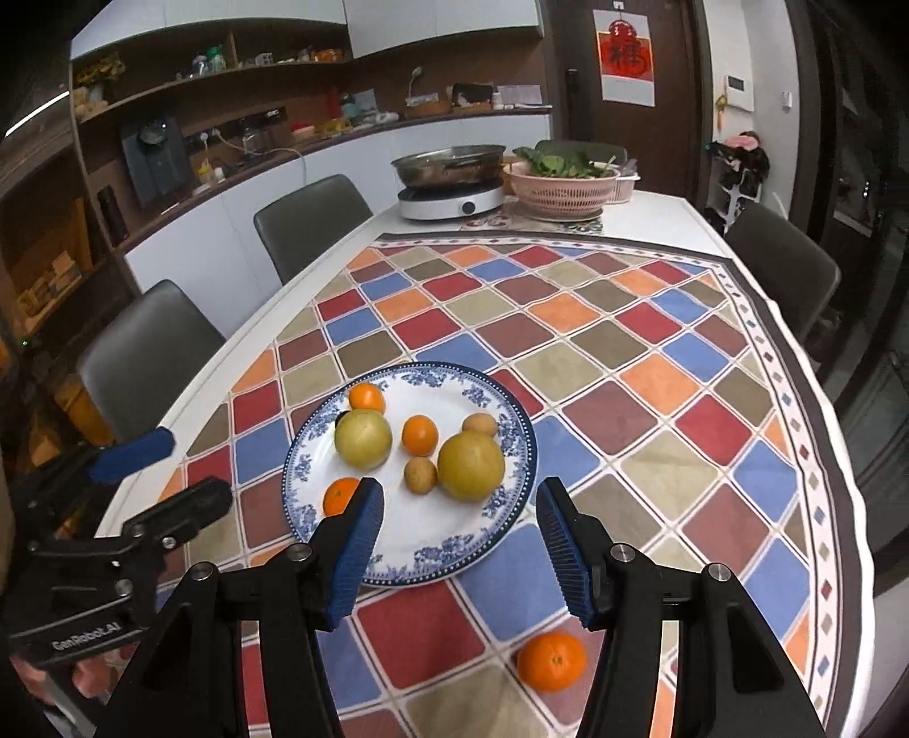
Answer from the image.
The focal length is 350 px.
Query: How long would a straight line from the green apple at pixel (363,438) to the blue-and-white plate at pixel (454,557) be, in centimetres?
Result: 11.3cm.
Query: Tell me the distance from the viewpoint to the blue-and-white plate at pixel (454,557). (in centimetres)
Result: 21.6cm.
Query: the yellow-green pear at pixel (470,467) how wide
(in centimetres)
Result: 4.8cm.
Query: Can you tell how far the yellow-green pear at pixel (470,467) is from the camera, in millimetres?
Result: 232mm.
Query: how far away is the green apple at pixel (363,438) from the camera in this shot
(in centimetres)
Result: 26.3cm.
